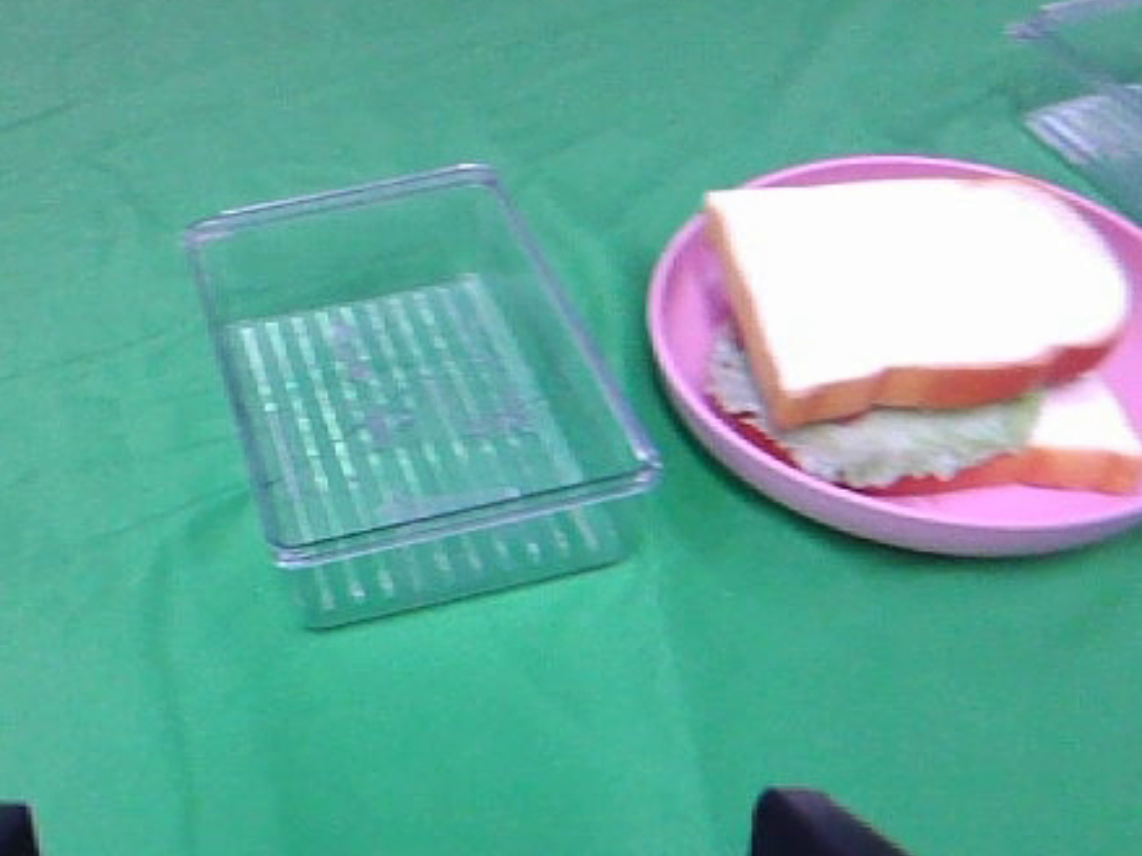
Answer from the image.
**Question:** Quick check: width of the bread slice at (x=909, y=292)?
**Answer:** 13.9 centimeters

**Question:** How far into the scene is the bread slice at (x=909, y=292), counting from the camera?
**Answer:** 46.9 centimeters

